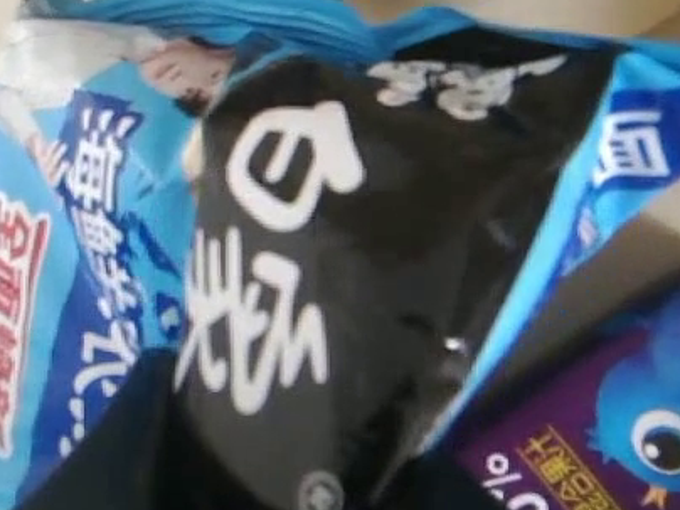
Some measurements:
The spot at (303, 440) or the spot at (578, 504), which one's closer? Answer: spot at (303, 440)
Is the blue bird near (667, 458) nearer than 0.22 m to the camera or not? Return a boolean. Answer: true
Depth of the spot at (497, 212) from the viewer, in m? Answer: 0.079
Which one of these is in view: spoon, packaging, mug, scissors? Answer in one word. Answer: Packaging
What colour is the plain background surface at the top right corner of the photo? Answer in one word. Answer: Beige
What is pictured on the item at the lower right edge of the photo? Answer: A blue cartoon bird
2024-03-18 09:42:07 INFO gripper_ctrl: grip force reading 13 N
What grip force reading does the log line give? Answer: The log line gives a grip force reading of 13 N.
Check whether the distance from the camera to the spot at (408, 127) exceeds 0.2 m. Return a boolean. Answer: false
